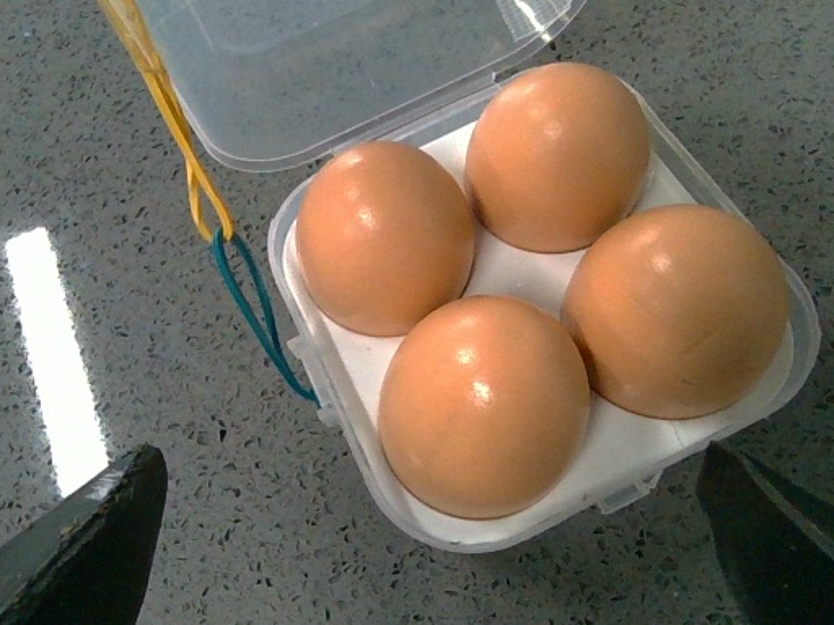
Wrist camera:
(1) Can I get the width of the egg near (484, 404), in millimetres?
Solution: 42
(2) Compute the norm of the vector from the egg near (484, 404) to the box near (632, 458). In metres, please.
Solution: 0.040
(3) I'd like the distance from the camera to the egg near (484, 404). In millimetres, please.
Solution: 118
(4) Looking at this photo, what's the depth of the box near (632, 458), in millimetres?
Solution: 134
